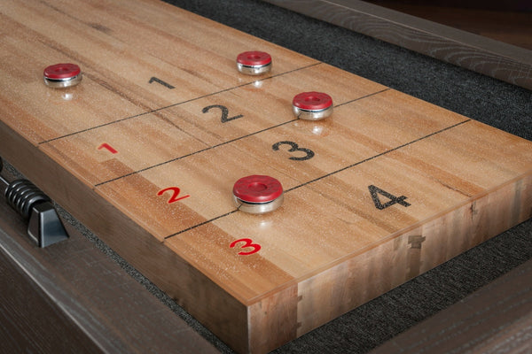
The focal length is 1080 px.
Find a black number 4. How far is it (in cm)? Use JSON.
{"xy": [387, 196], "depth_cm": 130.4}
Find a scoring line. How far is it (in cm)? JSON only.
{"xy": [332, 173], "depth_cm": 135.8}
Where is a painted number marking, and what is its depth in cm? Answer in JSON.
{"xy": [223, 112], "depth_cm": 152.3}
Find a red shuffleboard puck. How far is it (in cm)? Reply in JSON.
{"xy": [258, 194], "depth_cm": 126.6}
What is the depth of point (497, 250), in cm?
133.5
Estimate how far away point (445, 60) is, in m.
1.71
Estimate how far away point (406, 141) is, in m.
1.44
